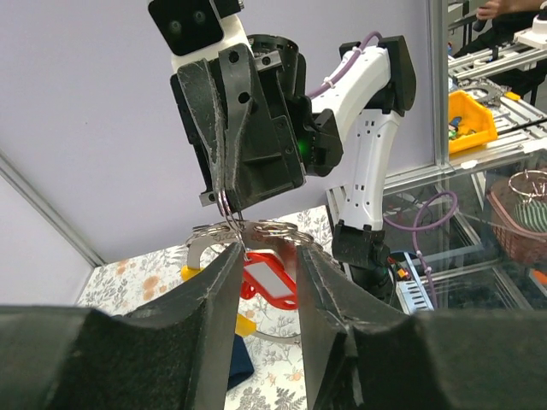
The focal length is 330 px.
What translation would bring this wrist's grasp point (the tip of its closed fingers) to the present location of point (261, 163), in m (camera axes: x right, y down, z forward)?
(-0.005, -0.048, 0.065)

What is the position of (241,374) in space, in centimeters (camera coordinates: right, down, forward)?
(-5.8, 28.4, 56.7)

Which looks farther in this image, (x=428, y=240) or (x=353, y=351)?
(x=428, y=240)

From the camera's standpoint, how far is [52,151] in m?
0.81

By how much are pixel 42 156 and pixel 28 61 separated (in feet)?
0.75

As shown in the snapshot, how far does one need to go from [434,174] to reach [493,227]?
209 millimetres

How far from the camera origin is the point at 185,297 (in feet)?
0.28

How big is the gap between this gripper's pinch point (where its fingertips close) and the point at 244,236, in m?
0.02

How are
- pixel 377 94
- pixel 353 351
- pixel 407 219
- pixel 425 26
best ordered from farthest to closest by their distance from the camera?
1. pixel 407 219
2. pixel 425 26
3. pixel 377 94
4. pixel 353 351

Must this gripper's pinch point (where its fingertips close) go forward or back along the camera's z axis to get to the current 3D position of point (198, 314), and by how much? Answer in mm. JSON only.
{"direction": "back", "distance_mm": 77}

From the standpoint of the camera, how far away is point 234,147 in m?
0.17

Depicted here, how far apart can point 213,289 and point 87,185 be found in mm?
916

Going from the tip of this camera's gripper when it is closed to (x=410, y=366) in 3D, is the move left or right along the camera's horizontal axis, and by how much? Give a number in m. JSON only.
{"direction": "right", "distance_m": 0.019}

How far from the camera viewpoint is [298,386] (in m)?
0.54

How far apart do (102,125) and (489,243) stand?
0.86 m

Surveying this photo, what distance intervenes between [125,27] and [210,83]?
1.877 ft

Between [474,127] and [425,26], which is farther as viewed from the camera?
[474,127]

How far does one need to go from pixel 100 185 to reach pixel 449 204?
0.85 metres

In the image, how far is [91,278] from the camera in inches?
37.57

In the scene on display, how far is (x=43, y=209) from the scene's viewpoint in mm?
886

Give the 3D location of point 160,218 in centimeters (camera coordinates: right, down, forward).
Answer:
(-32.5, 2.5, 93.8)

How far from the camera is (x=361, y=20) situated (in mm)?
645

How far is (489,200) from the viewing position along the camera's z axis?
70.0cm

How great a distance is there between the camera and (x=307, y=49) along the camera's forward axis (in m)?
0.68

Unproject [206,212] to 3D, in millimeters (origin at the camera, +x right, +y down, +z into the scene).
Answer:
(-192, 8, 927)

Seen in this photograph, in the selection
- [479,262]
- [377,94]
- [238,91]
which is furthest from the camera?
[479,262]
